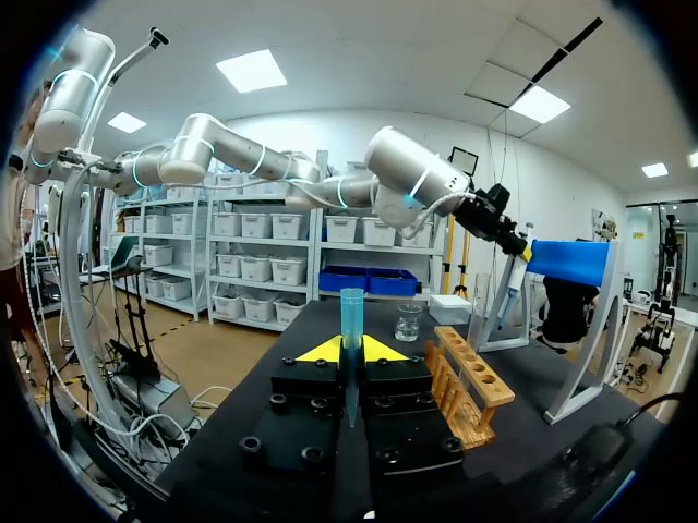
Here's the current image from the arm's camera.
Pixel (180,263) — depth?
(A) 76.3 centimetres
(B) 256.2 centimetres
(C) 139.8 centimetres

(B)

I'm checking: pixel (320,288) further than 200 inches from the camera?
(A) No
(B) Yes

(A)

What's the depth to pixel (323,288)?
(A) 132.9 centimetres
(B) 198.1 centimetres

(B)

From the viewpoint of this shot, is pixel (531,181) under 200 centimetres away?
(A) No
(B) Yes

(A)

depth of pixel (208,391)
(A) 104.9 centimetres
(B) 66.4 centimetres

(A)

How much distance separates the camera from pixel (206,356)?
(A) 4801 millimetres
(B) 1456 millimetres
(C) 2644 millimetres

(B)

